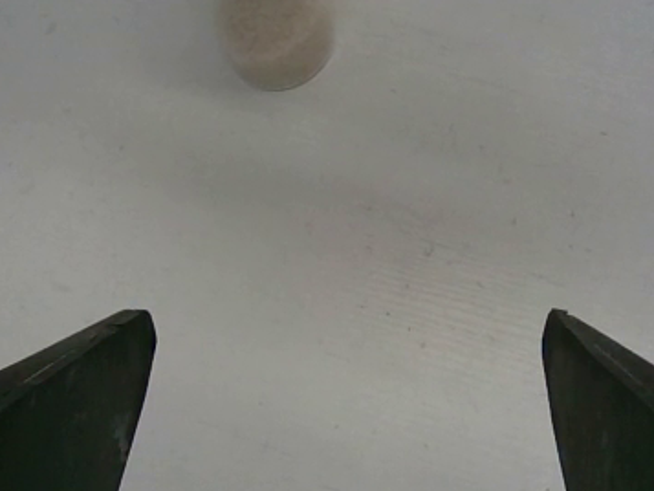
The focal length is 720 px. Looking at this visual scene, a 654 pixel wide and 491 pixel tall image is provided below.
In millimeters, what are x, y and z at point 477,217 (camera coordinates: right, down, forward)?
(80, -15, 376)

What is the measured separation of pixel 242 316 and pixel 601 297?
18.6 cm

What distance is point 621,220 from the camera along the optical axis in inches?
14.36

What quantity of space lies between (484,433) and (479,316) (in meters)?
0.059

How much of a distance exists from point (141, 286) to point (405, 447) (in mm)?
163

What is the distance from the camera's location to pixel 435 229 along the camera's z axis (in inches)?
14.86

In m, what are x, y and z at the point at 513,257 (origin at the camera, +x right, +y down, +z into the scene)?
(0.098, 0.006, 0.369)

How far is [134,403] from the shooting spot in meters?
0.146

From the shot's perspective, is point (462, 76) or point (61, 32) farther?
point (61, 32)

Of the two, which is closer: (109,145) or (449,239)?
(449,239)

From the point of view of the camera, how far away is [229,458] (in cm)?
36.7

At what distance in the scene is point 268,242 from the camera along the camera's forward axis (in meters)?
0.388

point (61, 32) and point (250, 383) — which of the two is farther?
point (61, 32)

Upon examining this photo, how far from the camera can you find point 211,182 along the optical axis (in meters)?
0.399

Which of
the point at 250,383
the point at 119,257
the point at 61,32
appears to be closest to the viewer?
the point at 250,383

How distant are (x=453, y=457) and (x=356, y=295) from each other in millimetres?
95

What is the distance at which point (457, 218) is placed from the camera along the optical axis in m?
0.377

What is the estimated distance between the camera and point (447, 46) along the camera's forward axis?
0.398 metres

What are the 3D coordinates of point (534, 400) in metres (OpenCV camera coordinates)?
(0.104, 0.078, 0.353)

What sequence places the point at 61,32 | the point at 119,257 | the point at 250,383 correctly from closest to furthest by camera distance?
the point at 250,383 < the point at 119,257 < the point at 61,32

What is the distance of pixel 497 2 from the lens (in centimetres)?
39.9

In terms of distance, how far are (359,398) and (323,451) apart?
0.105 ft

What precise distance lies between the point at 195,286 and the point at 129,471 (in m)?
0.100
